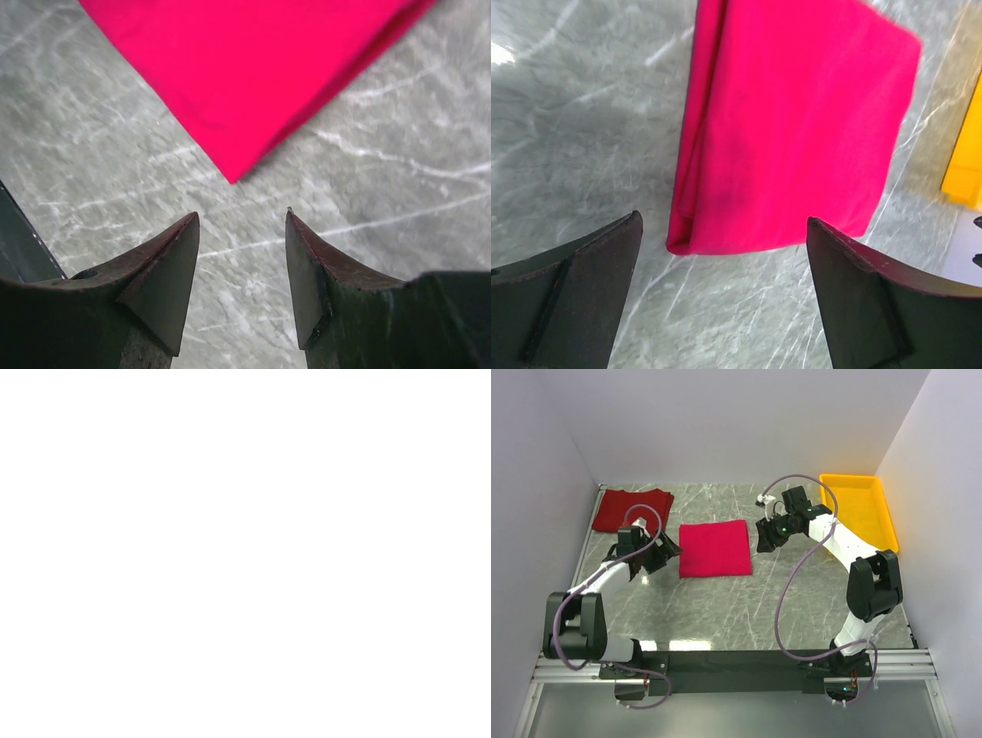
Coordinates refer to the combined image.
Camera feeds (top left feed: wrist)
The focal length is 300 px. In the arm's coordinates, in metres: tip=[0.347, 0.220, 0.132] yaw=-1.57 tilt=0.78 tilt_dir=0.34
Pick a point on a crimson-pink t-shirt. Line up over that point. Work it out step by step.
Crimson-pink t-shirt: at (253, 69)
Going straight down, the gripper lands at: (289, 184)
Gap right in the image ≈ -0.027 m
Gap up in the image ≈ 0.094 m
Image right, in the arm's axes = (cos(yaw), sin(yaw)) = (cos(-1.57), sin(-1.57)) = (0.001, -1.000)
Image up, in the arm's axes = (-sin(yaw), cos(yaw)) = (1.000, 0.001)
Move = gap right × image right + gap up × image up = -0.027 × (0.001, -1.000) + 0.094 × (1.000, 0.001) = (0.094, 0.027) m
Target = tip + move = (0.347, 0.220) + (0.094, 0.027) = (0.441, 0.247) m
Distance to move = √(0.094² + 0.027²) = 0.098 m
Lined up to begin with (within 0.02 m)? 0.098 ≥ 0.02, so no
